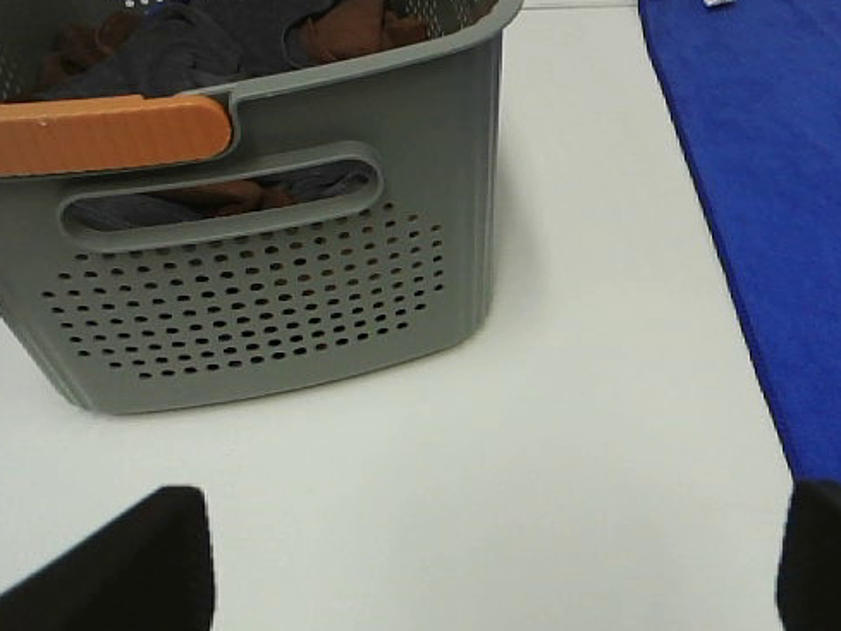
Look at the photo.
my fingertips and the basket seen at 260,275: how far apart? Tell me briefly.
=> Right now, the basket seen at 260,275 is 276 millimetres from the gripper tips.
